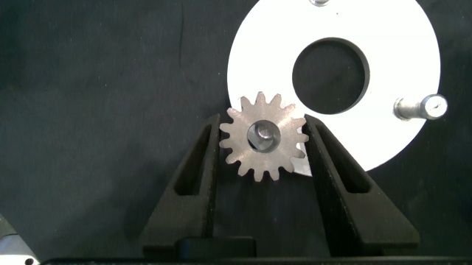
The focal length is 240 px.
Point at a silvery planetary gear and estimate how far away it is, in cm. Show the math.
Position in the image: (263, 138)
Endpoints: (264, 96), (264, 171)
Size in the image = 171 - 96 = 75 px
Real size ≈ 3.4 cm
Distance = focal length * real size / size in the image = 240 * 3.4 / 75 = 10.9 cm
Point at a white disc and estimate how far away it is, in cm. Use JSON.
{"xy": [399, 44], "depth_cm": 15.5}
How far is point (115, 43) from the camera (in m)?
0.176
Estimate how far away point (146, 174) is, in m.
0.183
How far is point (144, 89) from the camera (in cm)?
17.7
